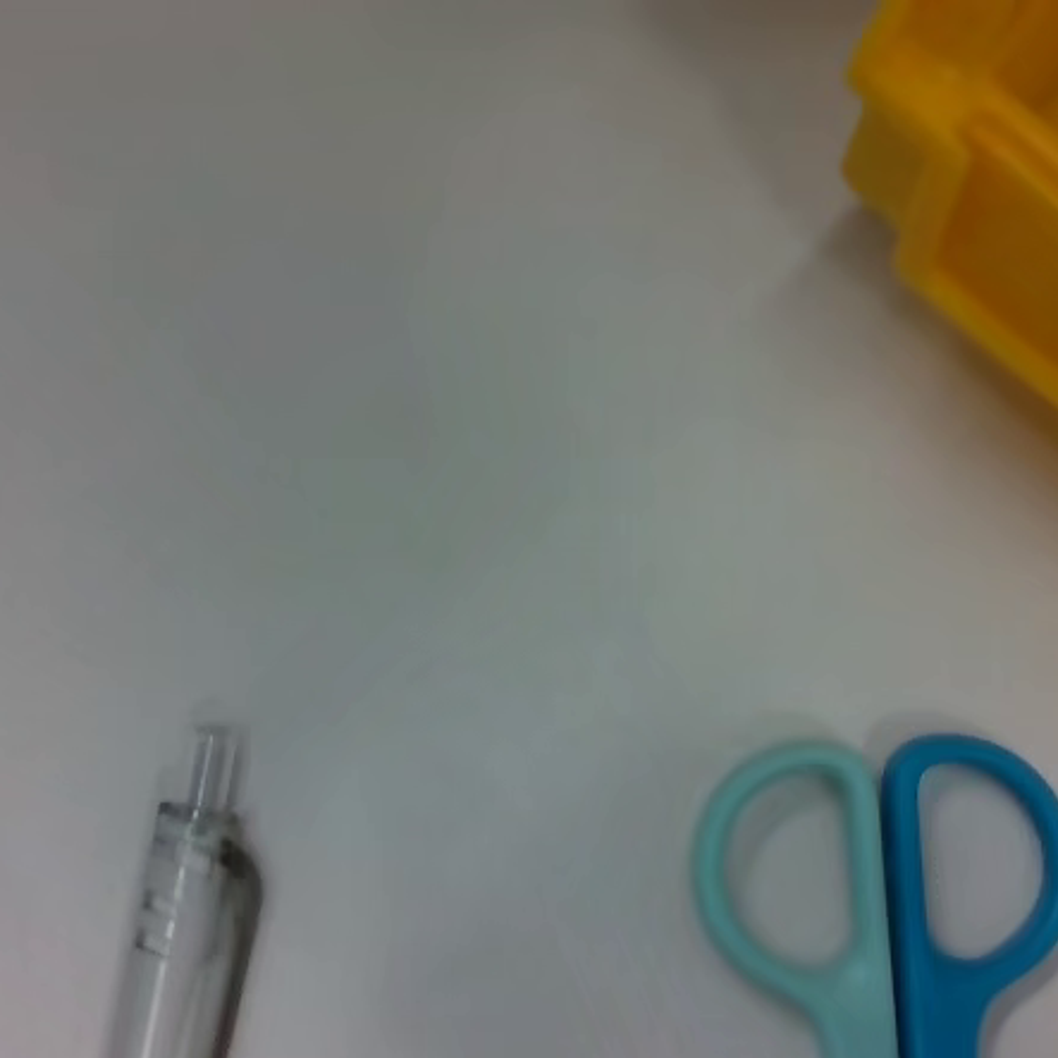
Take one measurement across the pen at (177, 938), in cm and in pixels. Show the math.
Actual size ≈ 1.5 cm
Endpoints: (135, 929), (249, 955)
Apparent size = √((249 - 135)² + (955 - 929)²) = 117 px
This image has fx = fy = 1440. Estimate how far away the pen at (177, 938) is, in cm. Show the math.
Depth = focal length × actual size / apparent size = 1440 × 1.5 / 117 = 18.5 cm
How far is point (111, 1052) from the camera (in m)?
0.196
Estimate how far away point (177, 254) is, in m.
0.217
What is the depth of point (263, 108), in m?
0.221
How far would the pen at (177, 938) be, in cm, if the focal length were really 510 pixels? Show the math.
Depth = focal length × actual size / apparent size = 510 × 1.5 / 117 = 6.5 cm
